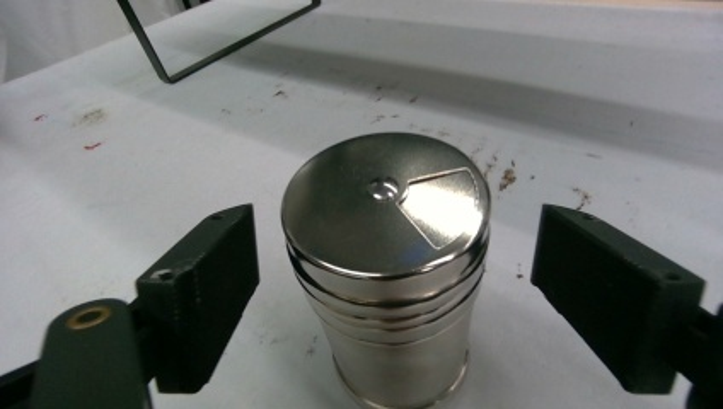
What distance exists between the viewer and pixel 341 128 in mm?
235

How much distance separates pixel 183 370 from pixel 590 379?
0.388 feet

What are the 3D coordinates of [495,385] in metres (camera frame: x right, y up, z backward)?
(0.043, -0.059, -0.118)

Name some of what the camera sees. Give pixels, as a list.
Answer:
- shiny steel shaker (387, 273)

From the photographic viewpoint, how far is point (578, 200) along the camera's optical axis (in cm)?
16.8

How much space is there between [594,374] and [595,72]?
207mm

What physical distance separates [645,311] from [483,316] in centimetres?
7.5

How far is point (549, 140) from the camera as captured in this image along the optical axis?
200mm

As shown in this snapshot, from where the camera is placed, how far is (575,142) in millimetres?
196

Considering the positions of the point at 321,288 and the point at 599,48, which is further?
the point at 599,48

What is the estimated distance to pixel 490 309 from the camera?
0.448 ft

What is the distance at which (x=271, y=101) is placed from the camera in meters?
0.273

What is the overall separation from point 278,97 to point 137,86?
0.496 ft

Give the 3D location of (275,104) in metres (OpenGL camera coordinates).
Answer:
(-0.062, 0.072, -0.269)

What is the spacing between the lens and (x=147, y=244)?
0.605 ft

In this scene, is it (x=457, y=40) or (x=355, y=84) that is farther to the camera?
(x=457, y=40)

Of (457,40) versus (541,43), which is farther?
(457,40)

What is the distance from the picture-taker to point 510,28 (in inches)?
12.29
